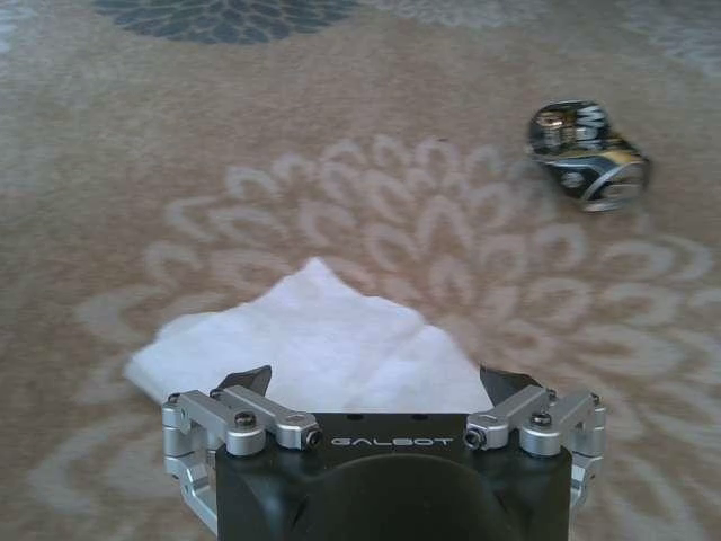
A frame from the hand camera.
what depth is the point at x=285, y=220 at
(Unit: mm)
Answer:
approx. 327 millimetres
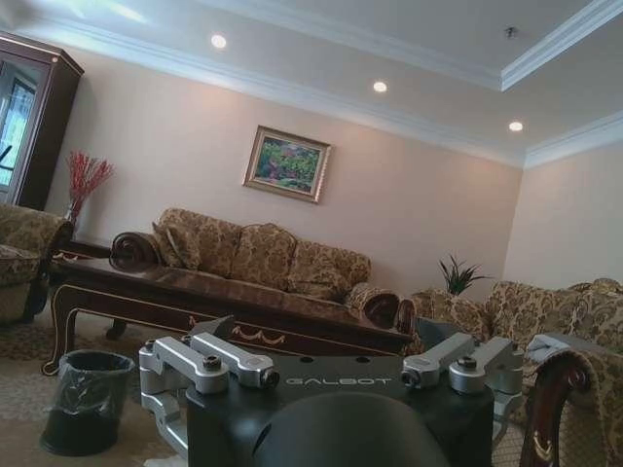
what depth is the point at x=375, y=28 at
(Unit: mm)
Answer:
approx. 2919 millimetres
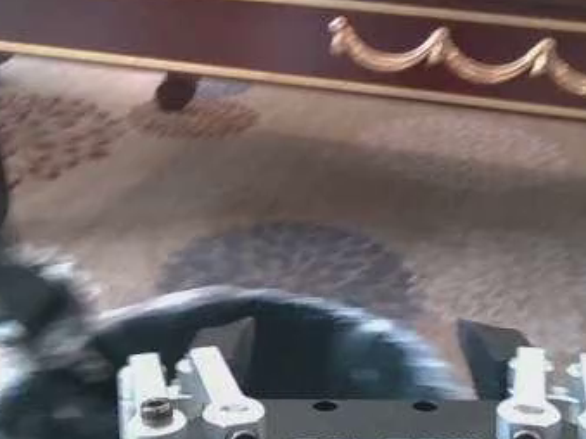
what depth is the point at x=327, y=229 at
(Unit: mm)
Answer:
approx. 1112 millimetres
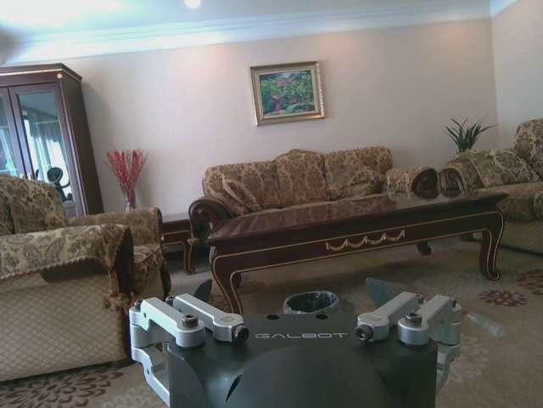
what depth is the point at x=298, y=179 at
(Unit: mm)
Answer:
approx. 3504 millimetres
